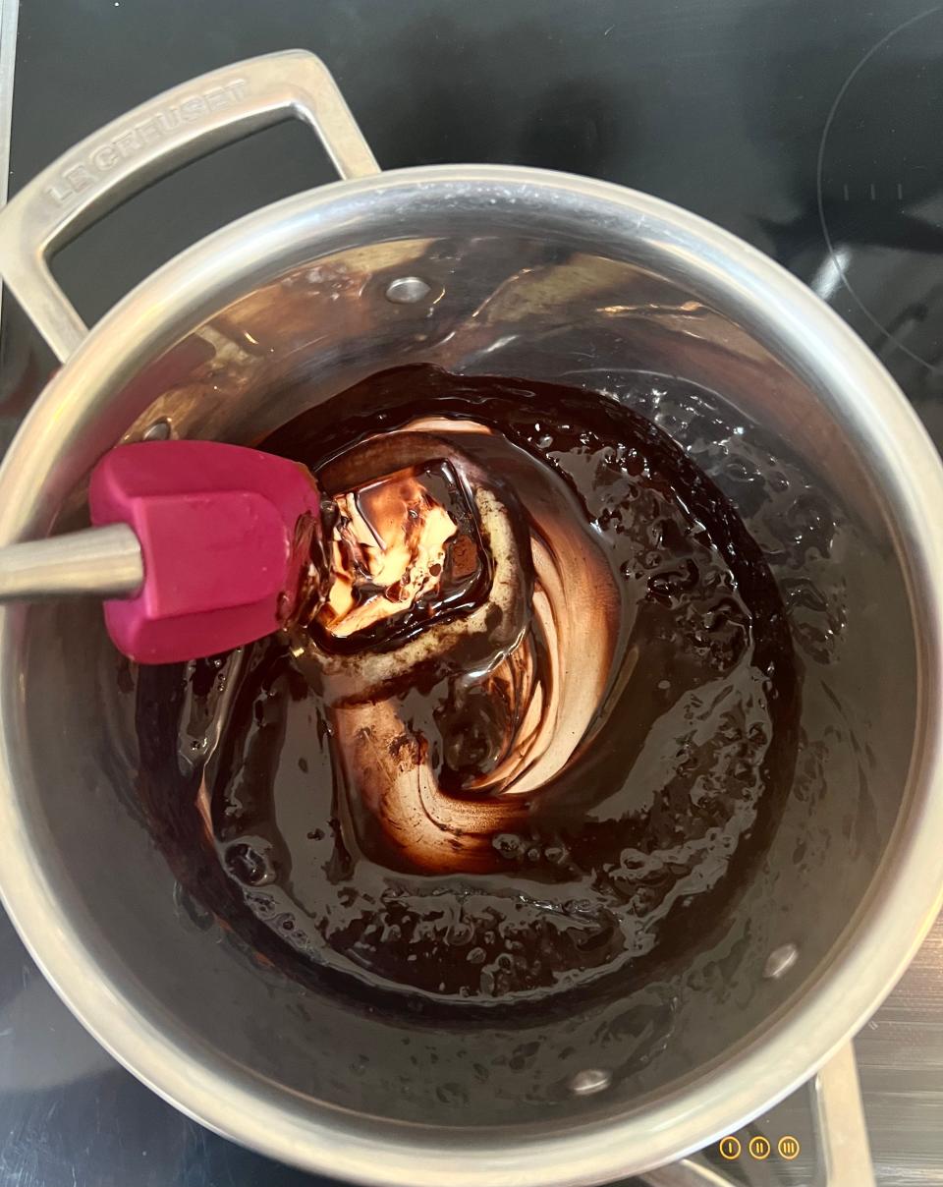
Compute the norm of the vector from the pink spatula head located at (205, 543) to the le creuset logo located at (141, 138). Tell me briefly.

Straight line: 10.1 cm.

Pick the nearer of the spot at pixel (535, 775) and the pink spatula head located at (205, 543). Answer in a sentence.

The pink spatula head located at (205, 543) is in front.

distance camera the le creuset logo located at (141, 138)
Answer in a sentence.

The camera is 30.5 cm from the le creuset logo located at (141, 138).

